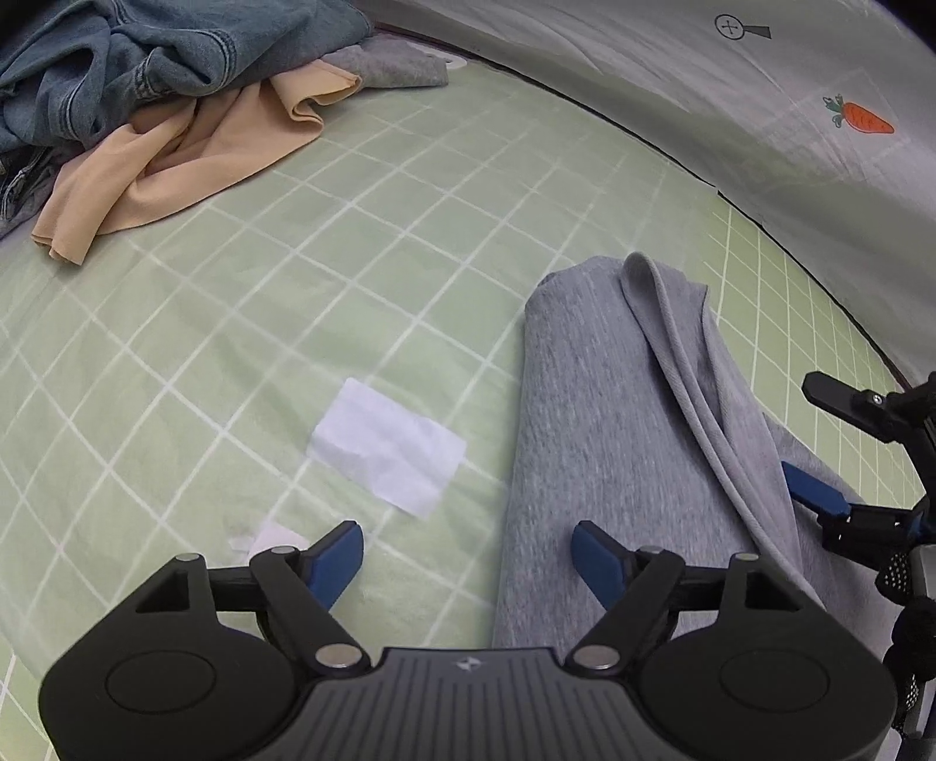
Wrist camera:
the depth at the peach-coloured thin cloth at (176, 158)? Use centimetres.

19.9 centimetres

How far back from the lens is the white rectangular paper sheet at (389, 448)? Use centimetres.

17.9 centimetres

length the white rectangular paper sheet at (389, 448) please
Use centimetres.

5.9 centimetres

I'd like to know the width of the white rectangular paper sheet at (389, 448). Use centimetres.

3.7 centimetres

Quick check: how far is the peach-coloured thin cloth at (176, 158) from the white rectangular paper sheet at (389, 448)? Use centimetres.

24.3 centimetres

